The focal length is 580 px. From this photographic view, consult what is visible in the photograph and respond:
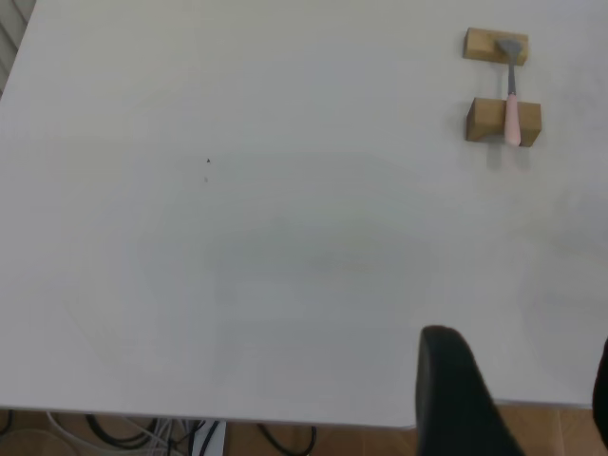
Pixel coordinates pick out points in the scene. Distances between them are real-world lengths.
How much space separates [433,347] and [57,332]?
0.437 metres

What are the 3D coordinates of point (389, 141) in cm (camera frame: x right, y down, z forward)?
(7.6, -9.0, 55.9)

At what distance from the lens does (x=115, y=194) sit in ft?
1.753

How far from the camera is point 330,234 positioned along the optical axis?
51.6 centimetres

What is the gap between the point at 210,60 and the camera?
60.2 centimetres

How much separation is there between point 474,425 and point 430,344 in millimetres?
29

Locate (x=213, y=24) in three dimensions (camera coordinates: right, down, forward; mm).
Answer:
(-103, -225, 624)

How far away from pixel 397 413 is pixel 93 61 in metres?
0.455

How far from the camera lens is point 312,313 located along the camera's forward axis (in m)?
0.485

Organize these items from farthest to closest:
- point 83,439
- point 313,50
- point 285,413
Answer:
point 83,439, point 313,50, point 285,413

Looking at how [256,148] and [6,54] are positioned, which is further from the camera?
[6,54]

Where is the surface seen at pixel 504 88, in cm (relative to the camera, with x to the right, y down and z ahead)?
(19.4, -14.6, 58.6)

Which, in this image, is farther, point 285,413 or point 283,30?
point 283,30

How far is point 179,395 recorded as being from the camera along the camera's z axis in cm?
45.7

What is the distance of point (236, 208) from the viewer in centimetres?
52.8

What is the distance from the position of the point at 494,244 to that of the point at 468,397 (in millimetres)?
439

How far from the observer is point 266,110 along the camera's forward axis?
57.5 centimetres

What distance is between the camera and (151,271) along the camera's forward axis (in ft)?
1.645

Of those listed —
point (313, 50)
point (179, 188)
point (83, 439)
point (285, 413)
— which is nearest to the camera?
point (285, 413)

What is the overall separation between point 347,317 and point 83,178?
10.85 inches

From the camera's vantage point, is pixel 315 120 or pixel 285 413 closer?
pixel 285 413

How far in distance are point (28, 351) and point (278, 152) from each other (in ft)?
0.897

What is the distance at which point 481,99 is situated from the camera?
0.537 meters
